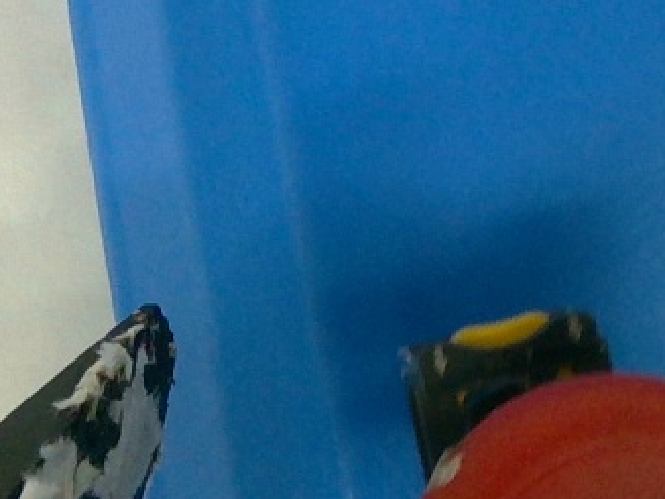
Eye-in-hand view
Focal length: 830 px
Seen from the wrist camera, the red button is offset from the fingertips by 0.4 centimetres right.
